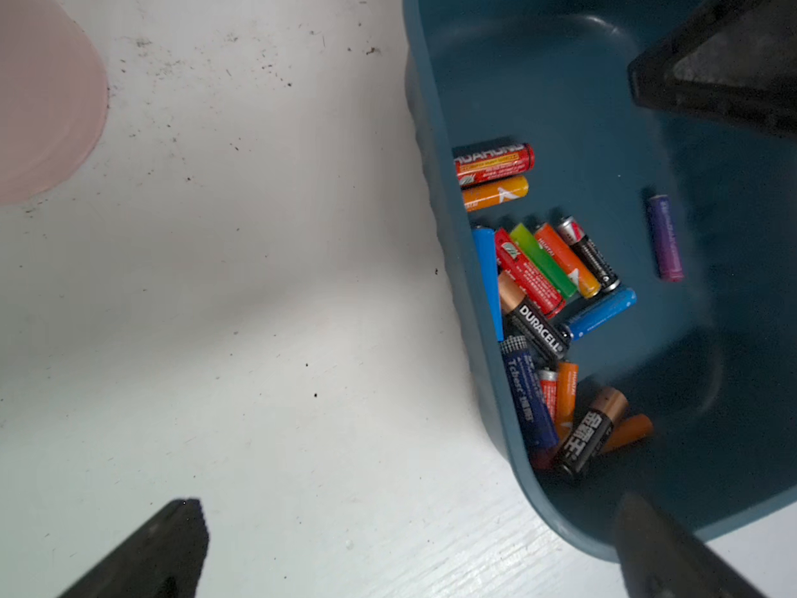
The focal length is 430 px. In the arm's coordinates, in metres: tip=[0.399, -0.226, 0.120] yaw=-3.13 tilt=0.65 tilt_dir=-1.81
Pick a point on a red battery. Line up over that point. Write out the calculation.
Red battery: pixel (511, 260)
Going straight down, the gripper lands at: (371, 428)
Gap right in the image ≈ 0.067 m
Gap up in the image ≈ 0.073 m
Image right, in the arm's axes = (cos(yaw), sin(yaw)) = (cos(-3.13), sin(-3.13)) = (-1.000, -0.012)
Image up, in the arm's axes = (-sin(yaw), cos(yaw)) = (0.012, -1.000)
Move = gap right × image right + gap up × image up = 0.067 × (-1.000, -0.012) + 0.073 × (0.012, -1.000) = (-0.066, -0.074) m
New position = tip + move = (0.399, -0.226) + (-0.066, -0.074) = (0.333, -0.300) m
Distance to move = √((-0.066)² + (-0.074)²) = 0.099 m
Lined up already (within 0.02 m)? 0.099 ≥ 0.02, so no
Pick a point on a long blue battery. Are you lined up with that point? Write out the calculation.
Long blue battery: pixel (537, 424)
Going straight down, the gripper lands at: (371, 428)
Gap right in the image ≈ 0.078 m
Gap up in the image ≈ 0.000 m
Image right, in the arm's axes = (cos(yaw), sin(yaw)) = (cos(-3.13), sin(-3.13)) = (-1.000, -0.012)
Image up, in the arm's axes = (-sin(yaw), cos(yaw)) = (0.012, -1.000)
Move = gap right × image right + gap up × image up = 0.078 × (-1.000, -0.012) + 0.000 × (0.012, -1.000) = (-0.078, -0.001) m
New position = tip + move = (0.399, -0.226) + (-0.078, -0.001) = (0.321, -0.227) m
Distance to move = √((-0.078)² + (-0.001)²) = 0.078 m
Lined up (within 0.02 m)? 0.078 ≥ 0.02, so no
